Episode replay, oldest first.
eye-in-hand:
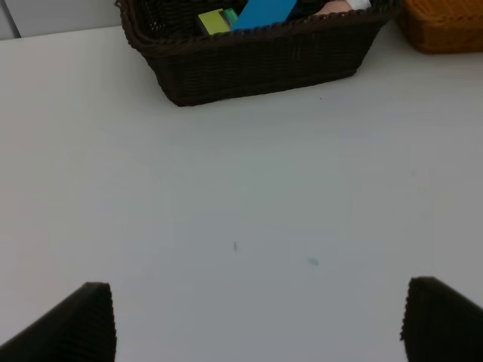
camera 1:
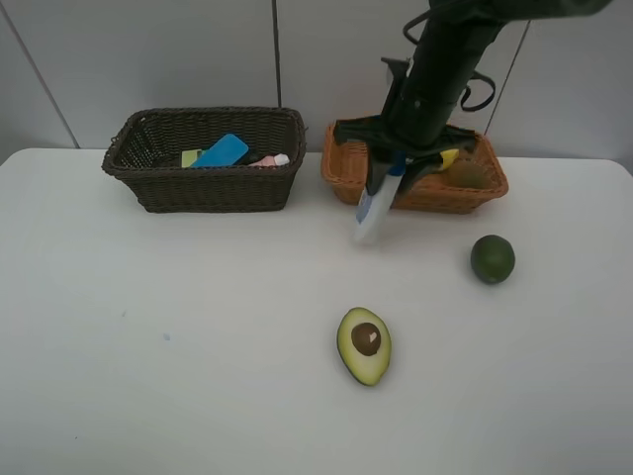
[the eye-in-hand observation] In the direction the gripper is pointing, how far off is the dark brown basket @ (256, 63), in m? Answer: 0.40 m or so.
